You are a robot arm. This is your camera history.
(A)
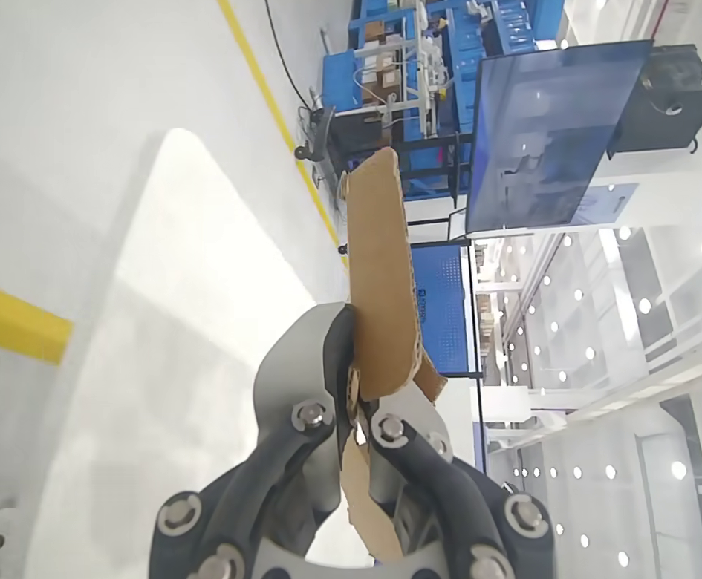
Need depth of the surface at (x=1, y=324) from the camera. Approximately 0.6 m.
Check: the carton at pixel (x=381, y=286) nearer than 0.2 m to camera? Yes.
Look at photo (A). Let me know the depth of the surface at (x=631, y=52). The camera is 1.7 m from the surface at (x=631, y=52).
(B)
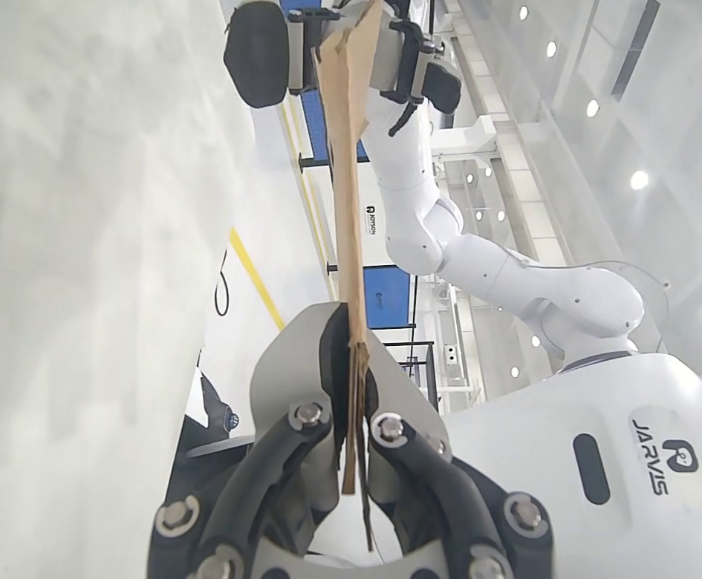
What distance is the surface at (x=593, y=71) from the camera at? About 4.7 m.
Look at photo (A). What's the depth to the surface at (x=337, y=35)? 3.4 m from the camera.
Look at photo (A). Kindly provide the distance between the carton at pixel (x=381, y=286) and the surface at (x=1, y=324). It comes to 0.8 m.
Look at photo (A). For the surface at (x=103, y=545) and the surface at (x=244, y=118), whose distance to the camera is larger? The surface at (x=244, y=118) is further away.
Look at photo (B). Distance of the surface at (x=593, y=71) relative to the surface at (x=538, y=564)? roughly 6.2 m
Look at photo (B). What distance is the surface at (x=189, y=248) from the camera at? Approximately 0.4 m.
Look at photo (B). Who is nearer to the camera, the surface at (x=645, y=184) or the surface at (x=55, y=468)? the surface at (x=55, y=468)
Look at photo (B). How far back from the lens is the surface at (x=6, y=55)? Maybe 0.2 m.
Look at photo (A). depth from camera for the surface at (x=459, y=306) About 3.7 m from the camera.
